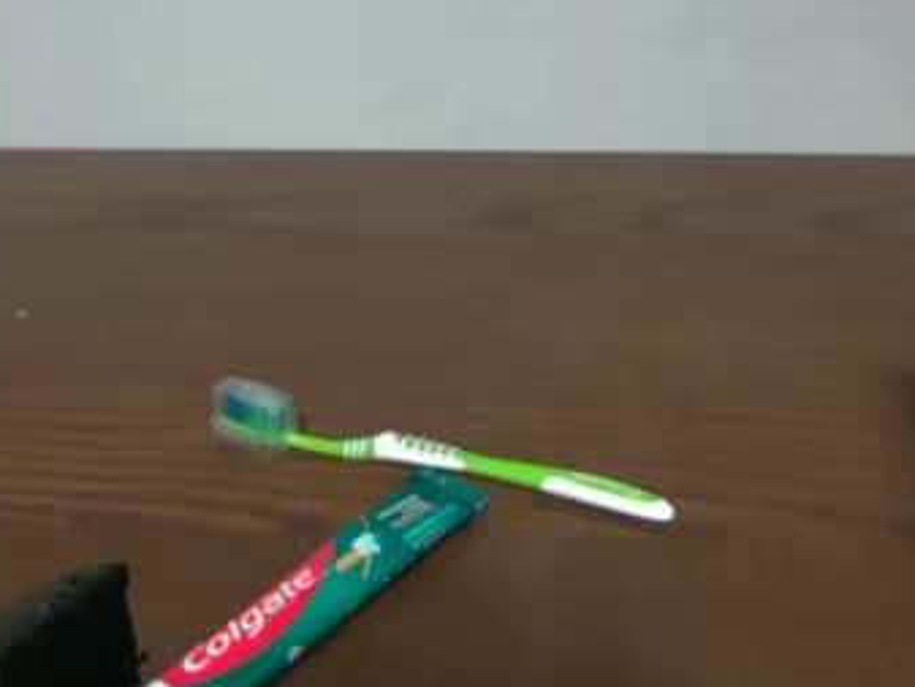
Seen from the wrist camera, if a straight sideways move brings the gripper against the toothpaste at (302, 612), which side of the toothpaste at (302, 612), right or left, gets touched? Right
If the two vertical halves of the frame changed places, would the toothpaste at (302, 612) be found to the left of the centre line? No
